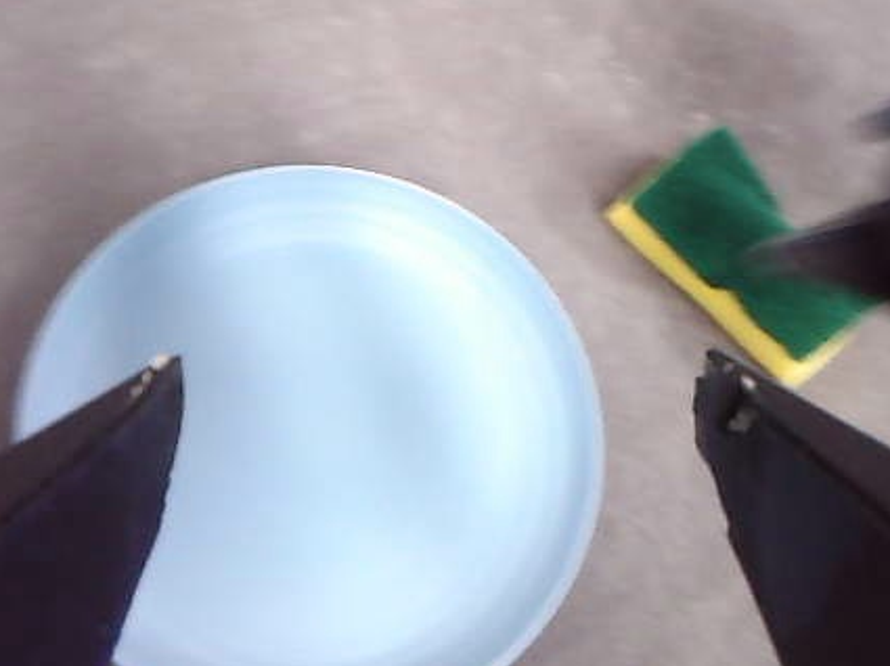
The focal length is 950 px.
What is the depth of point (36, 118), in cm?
40.9
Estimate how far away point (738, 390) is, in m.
0.117
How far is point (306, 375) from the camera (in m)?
0.366
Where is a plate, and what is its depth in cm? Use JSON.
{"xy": [386, 491], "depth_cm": 34.9}
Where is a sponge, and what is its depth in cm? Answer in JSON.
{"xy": [706, 208], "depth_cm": 40.9}
